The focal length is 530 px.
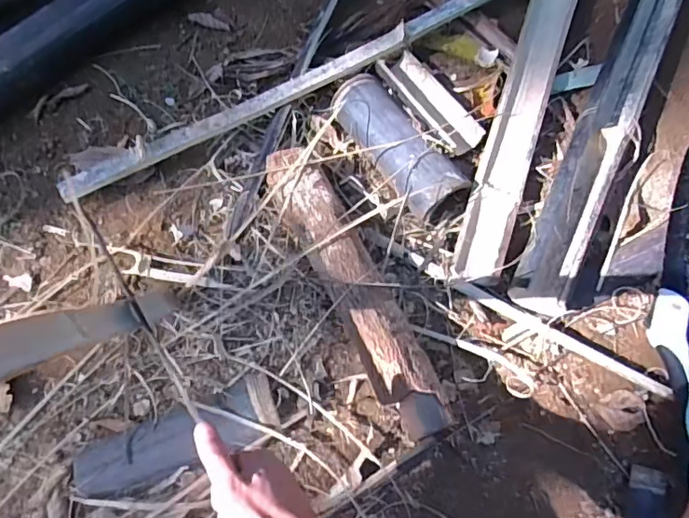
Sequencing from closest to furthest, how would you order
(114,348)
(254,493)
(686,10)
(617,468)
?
(254,493) < (617,468) < (114,348) < (686,10)

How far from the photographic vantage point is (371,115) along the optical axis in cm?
80.1

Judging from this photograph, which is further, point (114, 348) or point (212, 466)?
point (114, 348)

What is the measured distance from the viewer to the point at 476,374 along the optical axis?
699 mm

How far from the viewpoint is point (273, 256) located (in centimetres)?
74.9

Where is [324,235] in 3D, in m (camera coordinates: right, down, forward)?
(-0.027, -0.031, 0.703)

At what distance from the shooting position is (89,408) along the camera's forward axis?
2.243 ft

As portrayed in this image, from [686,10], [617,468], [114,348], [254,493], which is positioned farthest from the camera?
[686,10]

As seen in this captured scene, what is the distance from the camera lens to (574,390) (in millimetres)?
687

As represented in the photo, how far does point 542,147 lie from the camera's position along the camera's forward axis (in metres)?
0.83

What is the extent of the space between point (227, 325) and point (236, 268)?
0.08m

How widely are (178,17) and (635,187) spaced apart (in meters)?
0.81

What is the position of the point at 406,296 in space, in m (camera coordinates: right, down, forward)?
(0.086, 0.052, 0.734)

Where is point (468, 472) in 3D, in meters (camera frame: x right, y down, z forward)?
(0.152, 0.261, 0.648)

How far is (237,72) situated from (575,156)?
0.55 meters

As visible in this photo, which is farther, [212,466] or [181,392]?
[181,392]

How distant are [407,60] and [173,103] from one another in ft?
1.29

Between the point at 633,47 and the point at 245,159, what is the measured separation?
0.64 m

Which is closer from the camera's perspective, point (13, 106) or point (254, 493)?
point (254, 493)

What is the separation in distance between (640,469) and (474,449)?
0.19m

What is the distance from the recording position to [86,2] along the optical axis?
2.783 feet

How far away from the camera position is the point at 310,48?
87.2 centimetres

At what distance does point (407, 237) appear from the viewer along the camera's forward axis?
2.522 feet
